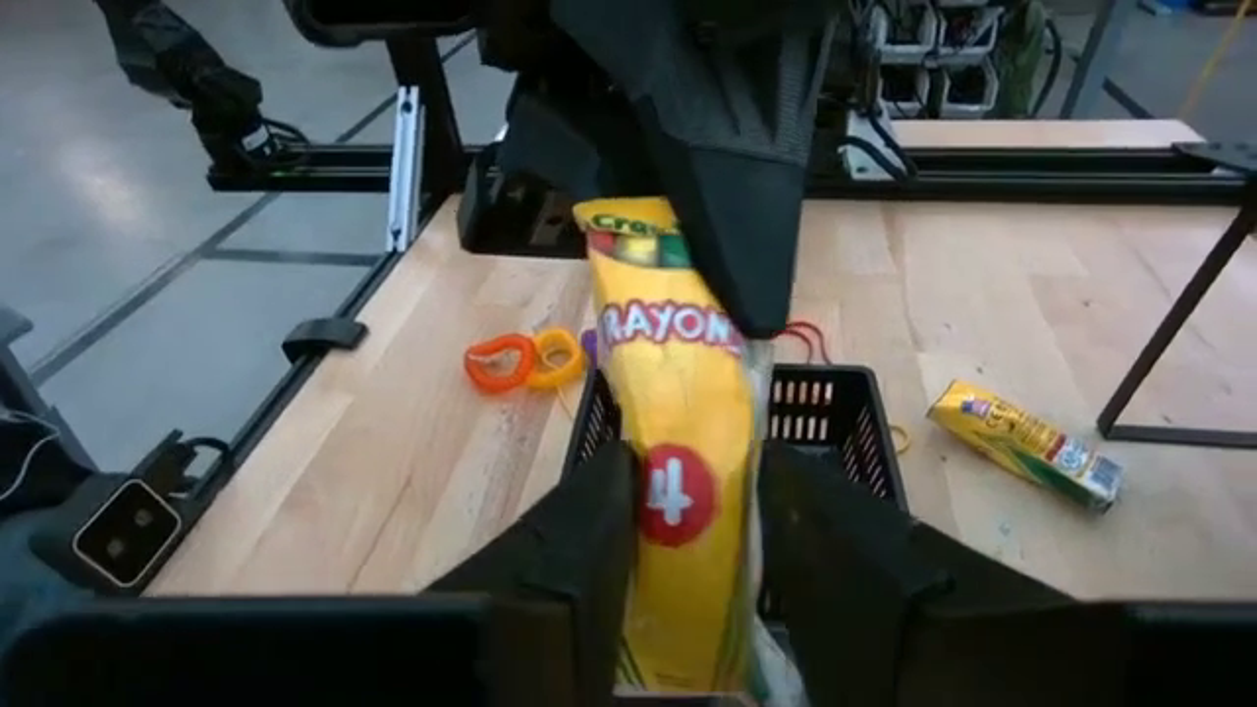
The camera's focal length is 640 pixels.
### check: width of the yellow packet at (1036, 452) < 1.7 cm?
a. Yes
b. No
b. No

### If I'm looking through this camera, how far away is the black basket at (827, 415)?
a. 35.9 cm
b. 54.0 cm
a. 35.9 cm

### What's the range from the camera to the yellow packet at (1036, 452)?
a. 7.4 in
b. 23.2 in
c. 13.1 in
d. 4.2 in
c. 13.1 in

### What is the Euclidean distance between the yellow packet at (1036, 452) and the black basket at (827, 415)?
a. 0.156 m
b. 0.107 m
b. 0.107 m

